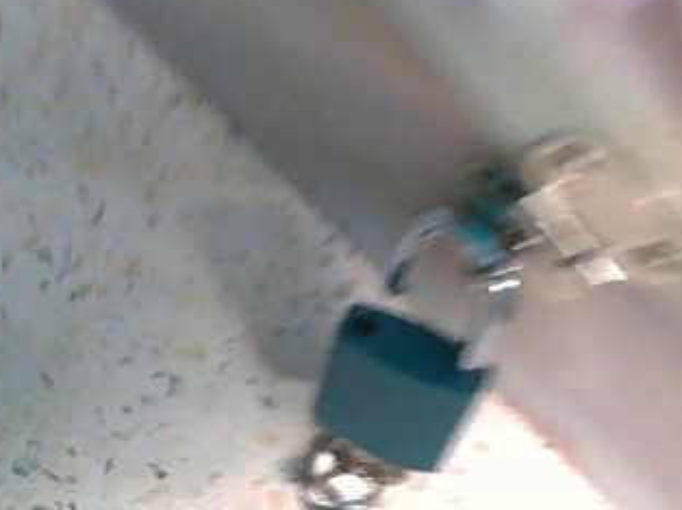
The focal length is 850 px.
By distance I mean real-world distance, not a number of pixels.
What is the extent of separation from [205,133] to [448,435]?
0.071m

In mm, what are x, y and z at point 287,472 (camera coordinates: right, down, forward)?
(-10, 40, 155)

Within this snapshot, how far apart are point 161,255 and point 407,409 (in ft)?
0.174

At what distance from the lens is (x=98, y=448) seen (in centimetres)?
14.3

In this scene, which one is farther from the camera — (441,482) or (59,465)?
(441,482)

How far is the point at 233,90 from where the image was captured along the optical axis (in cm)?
15.7

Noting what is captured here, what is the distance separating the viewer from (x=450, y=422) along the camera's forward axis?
131 mm

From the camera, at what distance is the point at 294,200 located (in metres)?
0.163

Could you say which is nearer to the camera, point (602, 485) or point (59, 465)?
point (59, 465)

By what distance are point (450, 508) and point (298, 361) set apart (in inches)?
1.72

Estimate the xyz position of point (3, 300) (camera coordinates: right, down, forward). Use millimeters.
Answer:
(-56, 8, 142)

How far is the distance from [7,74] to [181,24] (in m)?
0.031

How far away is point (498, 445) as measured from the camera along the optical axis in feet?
0.564

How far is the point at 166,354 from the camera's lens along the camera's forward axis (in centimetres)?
15.0

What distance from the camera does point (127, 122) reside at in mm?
154

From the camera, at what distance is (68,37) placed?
5.99 inches

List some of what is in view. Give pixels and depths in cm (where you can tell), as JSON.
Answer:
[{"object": "clasp", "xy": [570, 222]}, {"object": "blue padlock", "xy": [400, 385], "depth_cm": 12.8}]
